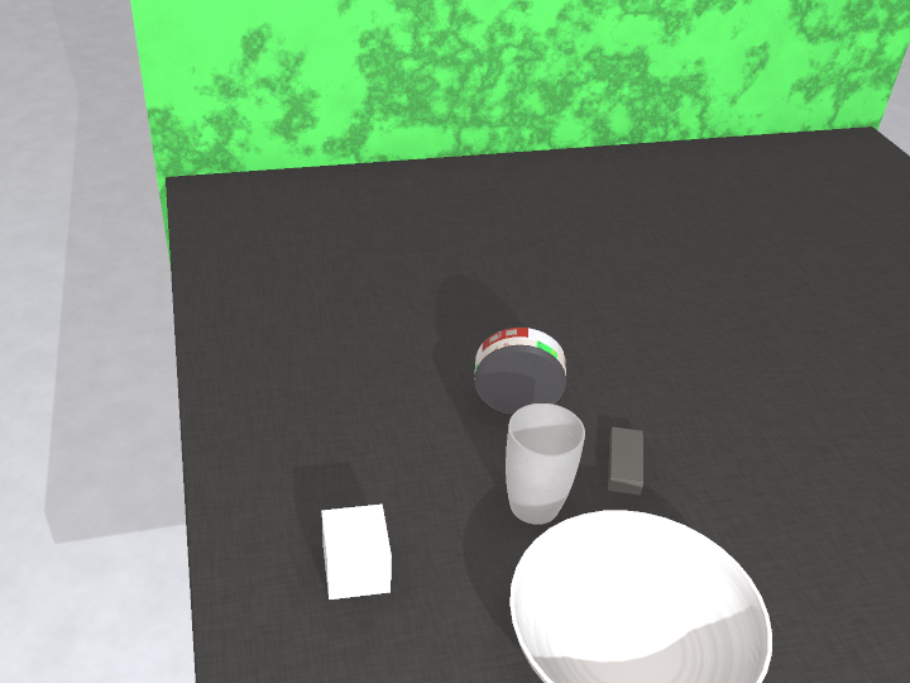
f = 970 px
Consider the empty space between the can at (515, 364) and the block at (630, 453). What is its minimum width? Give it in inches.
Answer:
About 2 inches.
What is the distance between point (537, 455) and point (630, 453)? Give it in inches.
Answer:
About 6 inches.
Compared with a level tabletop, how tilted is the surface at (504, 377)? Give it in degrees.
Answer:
About 90°.
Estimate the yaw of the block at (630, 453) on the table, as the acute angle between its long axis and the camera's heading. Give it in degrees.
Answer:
About 6°.
